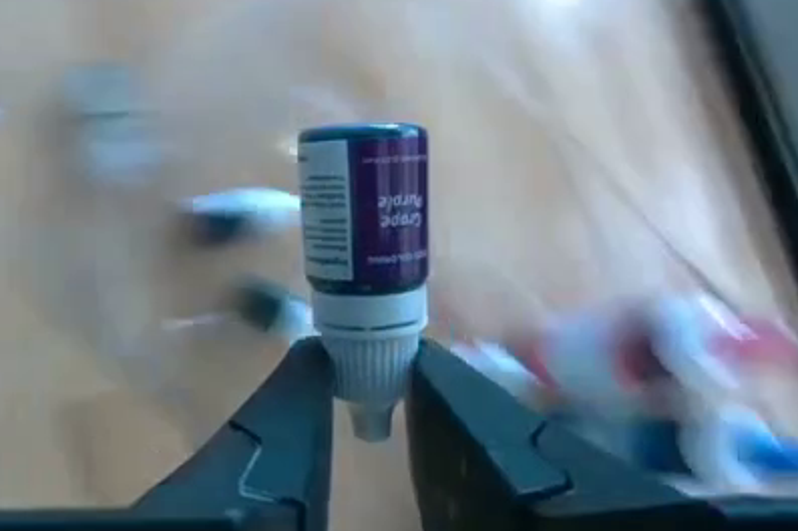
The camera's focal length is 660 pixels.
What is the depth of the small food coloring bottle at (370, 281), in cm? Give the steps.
Real span ≈ 1.8 cm
Opposite edges: (308, 281), (427, 281)
Span in the image = 427 - 308 = 119 px
Distance from the camera = focal length · real span / span in the image = 660 · 1.8 / 119 = 10.0 cm
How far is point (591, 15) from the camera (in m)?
0.359
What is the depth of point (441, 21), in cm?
32.4
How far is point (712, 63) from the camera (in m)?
0.386
